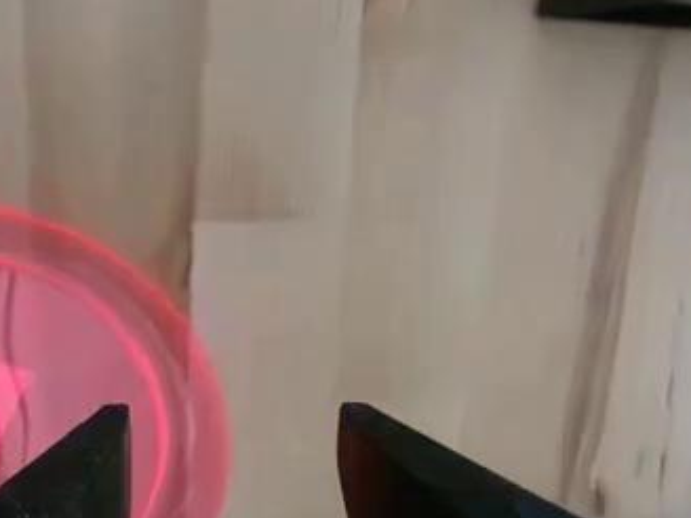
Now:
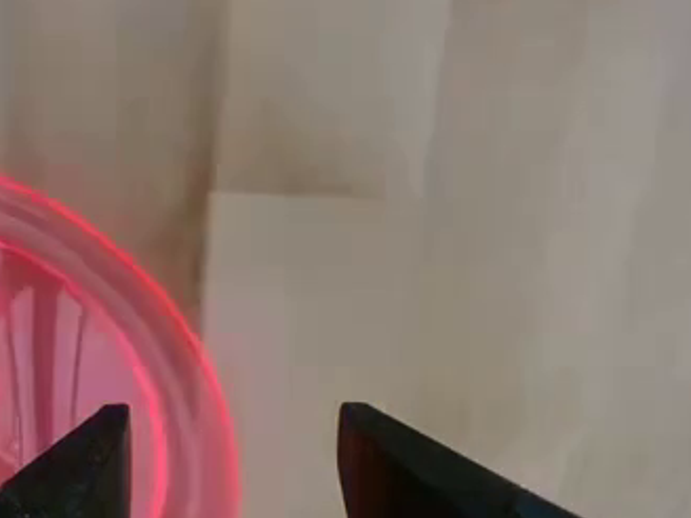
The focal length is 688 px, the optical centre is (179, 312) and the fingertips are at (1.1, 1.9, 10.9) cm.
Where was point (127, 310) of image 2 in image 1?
[136, 314]
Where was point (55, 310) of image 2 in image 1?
[77, 319]
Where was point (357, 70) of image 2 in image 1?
[295, 123]
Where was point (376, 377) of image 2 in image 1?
[324, 356]
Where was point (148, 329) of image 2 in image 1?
[154, 327]
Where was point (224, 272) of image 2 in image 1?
[208, 284]
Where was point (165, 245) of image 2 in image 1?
[161, 260]
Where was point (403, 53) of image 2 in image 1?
[326, 110]
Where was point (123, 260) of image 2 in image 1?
[132, 274]
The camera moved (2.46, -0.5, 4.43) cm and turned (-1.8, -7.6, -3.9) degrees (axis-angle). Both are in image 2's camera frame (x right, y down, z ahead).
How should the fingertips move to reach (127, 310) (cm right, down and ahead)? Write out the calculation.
Same point in image 1: (136, 314)
Lens distortion: small
Without the rotation = (136, 314) rotated by (1.8, 7.6, 3.9) degrees = (228, 293)
Parallax in x = 228 − 127 = 101 px
Pixels from centre = 228 − 179 = 49 px
Depth = (focal length × move right − pixels from centre × move ahead) ÷ parallax = (688 × 2.46 − 49 × 4.43) ÷ 101 = (1692.48 − 217.07) ÷ 101 = 1475.41 ÷ 101 = 14.6 cm
Right of the camera = (x − centre x) × depth ÷ focal length = (127 − 179) × 14.6 ÷ 688 = -1.1 cm
Down from the camera = (y − centre y) × depth ÷ focal length = (310 − 312) × 14.6 ÷ 688 = 0.0 cm
From the fingertips = (right, down, depth) − fingertips = (-1.1, 0.0, 14.6) − (1.1, 1.9, 10.9) = (-2.2, -1.9, 3.7) cm
Between the fingers? no
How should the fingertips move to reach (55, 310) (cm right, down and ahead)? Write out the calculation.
Same point in image 1: (77, 319)
Lens distortion: small
Without the rotation = (77, 319) rotated by (1.8, 7.6, 3.9) degrees = (169, 294)
Parallax in x = 169 − 55 = 114 px
Pixels from centre = 169 − 179 = -10 px
Depth = (focal length × move right − pixels from centre × move ahead) ÷ parallax = (688 × 2.46 − (-10) × 4.43) ÷ 114 = (1692.48 − (-44.3)) ÷ 114 = 1736.78 ÷ 114 = 15.2 cm
Right of the camera = (x − centre x) × depth ÷ focal length = (55 − 179) × 15.2 ÷ 688 = -2.7 cm
Down from the camera = (y − centre y) × depth ÷ focal length = (310 − 312) × 15.2 ÷ 688 = 0.0 cm
From the fingertips = (right, down, depth) − fingertips = (-2.7, 0.0, 15.2) − (1.1, 1.9, 10.9) = (-3.8, -1.9, 4.3) cm
Between the fingers? no
